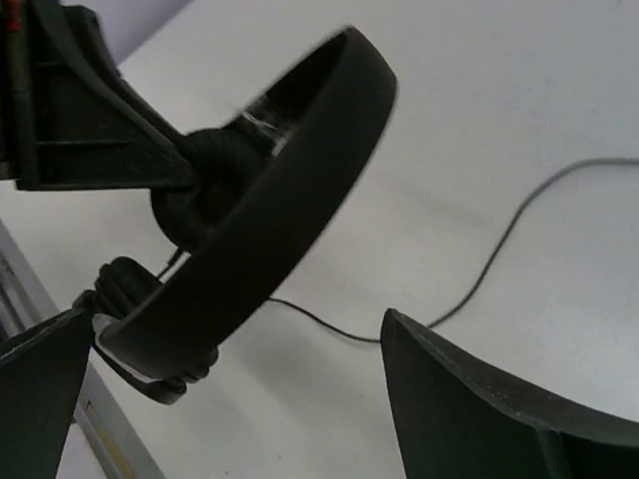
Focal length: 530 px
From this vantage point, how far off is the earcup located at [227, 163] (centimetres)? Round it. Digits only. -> 27
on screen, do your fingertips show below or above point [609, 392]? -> above
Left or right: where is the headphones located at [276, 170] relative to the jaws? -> right
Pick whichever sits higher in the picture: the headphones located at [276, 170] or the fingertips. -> the headphones located at [276, 170]
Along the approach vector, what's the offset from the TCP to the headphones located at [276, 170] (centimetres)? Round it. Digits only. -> 4
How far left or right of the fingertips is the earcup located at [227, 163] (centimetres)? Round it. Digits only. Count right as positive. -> -1
